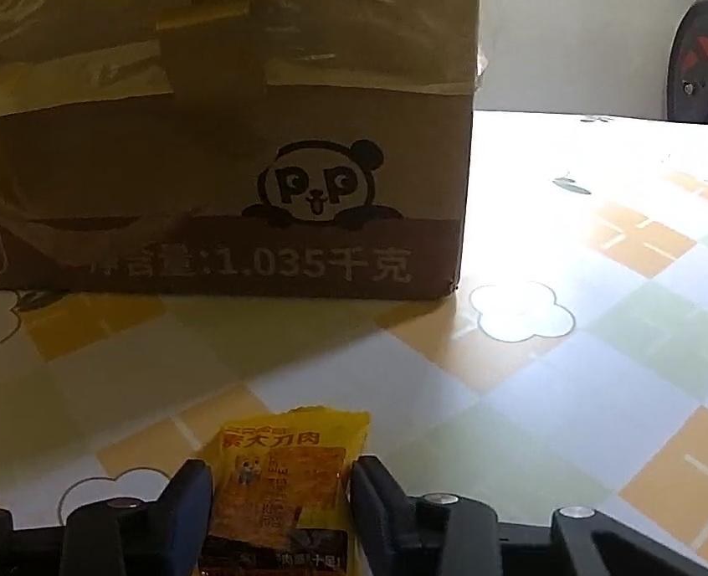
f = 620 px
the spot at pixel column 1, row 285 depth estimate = 24.8 cm.
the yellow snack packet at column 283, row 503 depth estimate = 11.8 cm.
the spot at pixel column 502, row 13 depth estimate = 138.6 cm.
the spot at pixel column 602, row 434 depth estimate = 17.7 cm.
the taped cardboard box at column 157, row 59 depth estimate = 18.3 cm.
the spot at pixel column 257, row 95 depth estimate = 19.1 cm.
